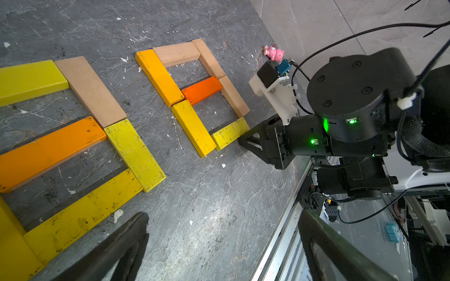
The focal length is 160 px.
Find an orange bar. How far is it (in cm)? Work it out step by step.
Pixel: (46, 160)
Edges: (39, 138), (54, 167)
Apparent size = sqrt((54 - 39)**2 + (167 - 138)**2) = 33 px
True size ~ 3.0 cm
Depth = focal length * true size / apparent size = 160 * 3.0 / 33 = 14.5 cm
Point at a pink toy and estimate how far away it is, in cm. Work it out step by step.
Pixel: (275, 54)
Edges: (263, 50), (283, 55)
Apparent size = sqrt((283 - 263)**2 + (55 - 50)**2) = 21 px
True size ~ 6.3 cm
Depth = focal length * true size / apparent size = 160 * 6.3 / 21 = 48.0 cm
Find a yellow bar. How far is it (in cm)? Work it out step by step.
Pixel: (129, 144)
Edges: (114, 123), (156, 185)
Apparent size = sqrt((156 - 114)**2 + (185 - 123)**2) = 75 px
True size ~ 8.8 cm
Depth = focal length * true size / apparent size = 160 * 8.8 / 75 = 18.8 cm
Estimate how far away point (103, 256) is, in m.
0.064
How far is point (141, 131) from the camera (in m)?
0.222
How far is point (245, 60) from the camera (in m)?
0.427
